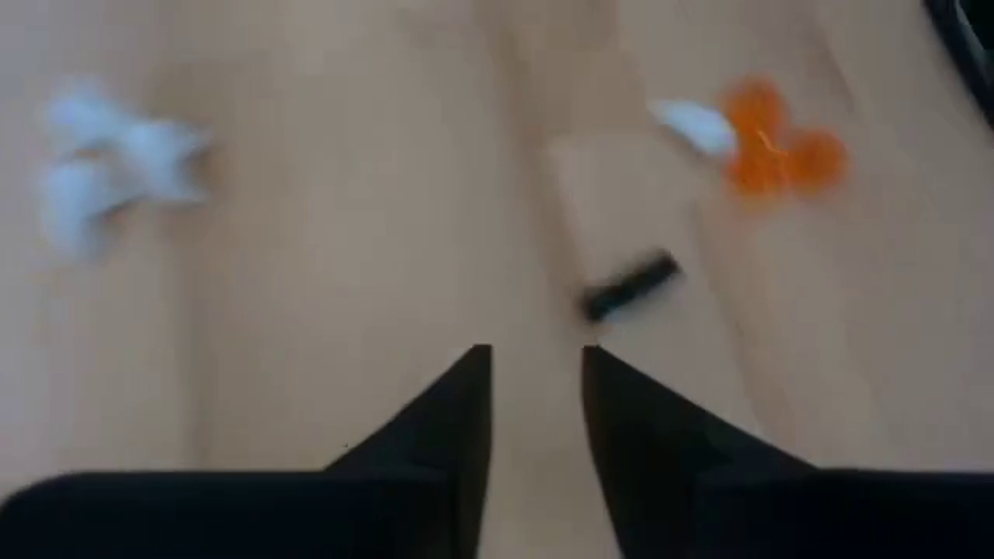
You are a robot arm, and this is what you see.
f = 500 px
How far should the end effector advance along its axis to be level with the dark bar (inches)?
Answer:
The dark bar lies ahead of the gripper tips, along the gripper axis, by 3.0 inches.
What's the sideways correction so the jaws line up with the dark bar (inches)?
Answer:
The horizontal offset in the image from the tool tip to the dark bar is 1.4 inches to the right.
